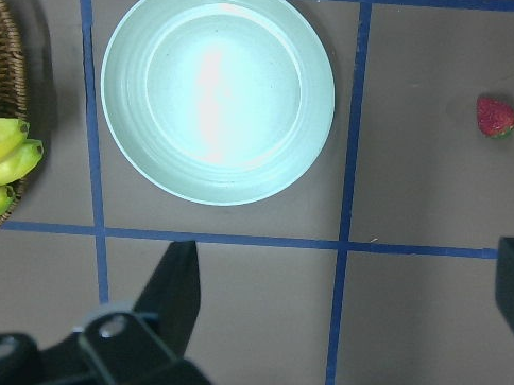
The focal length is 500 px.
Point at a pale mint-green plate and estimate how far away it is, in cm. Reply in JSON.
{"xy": [219, 98], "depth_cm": 43.3}
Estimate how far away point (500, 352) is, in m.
0.520
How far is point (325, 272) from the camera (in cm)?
49.2
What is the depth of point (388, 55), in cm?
42.9
